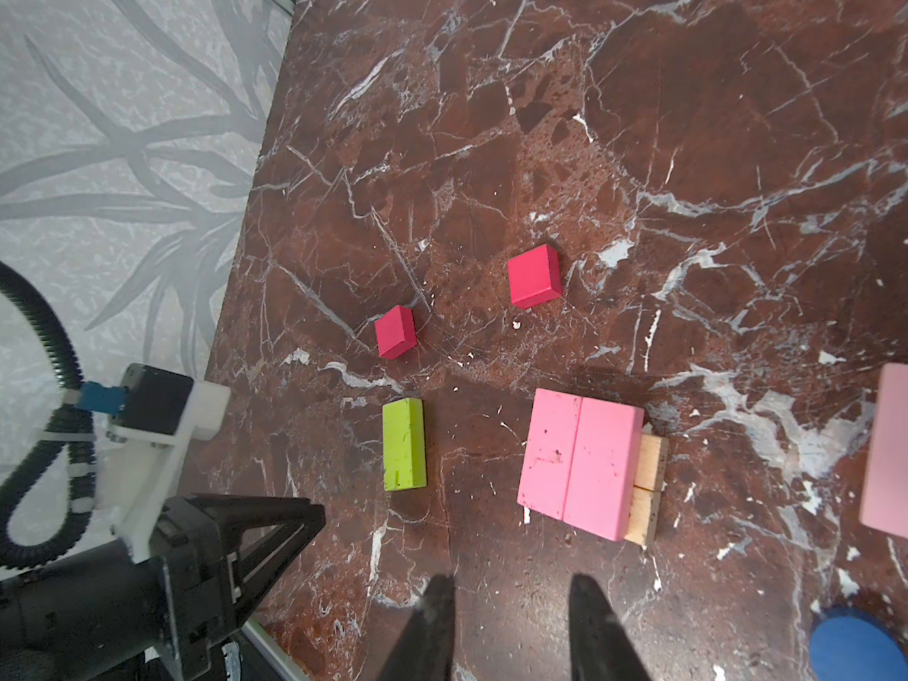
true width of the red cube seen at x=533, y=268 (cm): 3.4
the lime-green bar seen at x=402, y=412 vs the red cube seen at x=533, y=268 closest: red cube
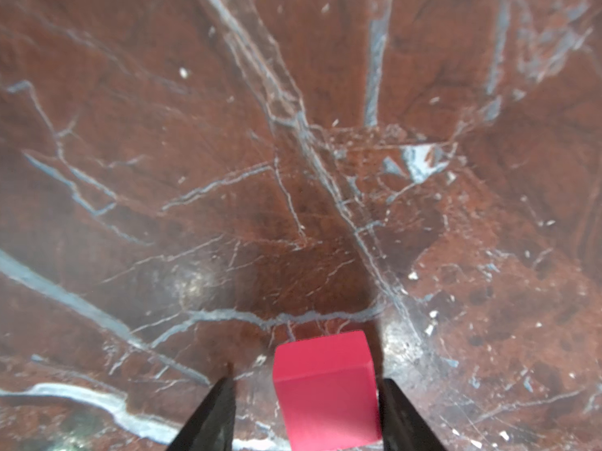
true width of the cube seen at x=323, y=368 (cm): 3.0
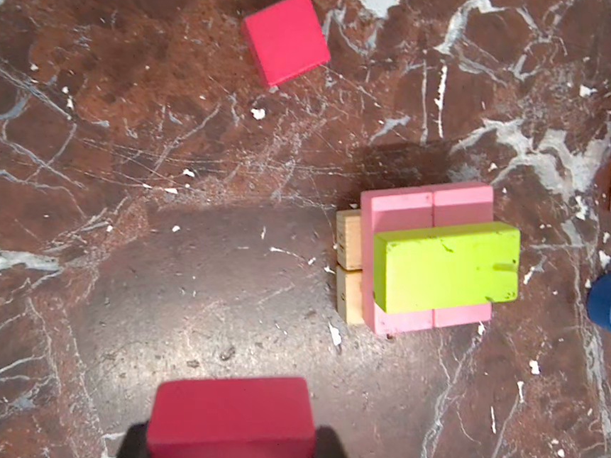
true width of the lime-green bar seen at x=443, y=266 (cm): 3.2
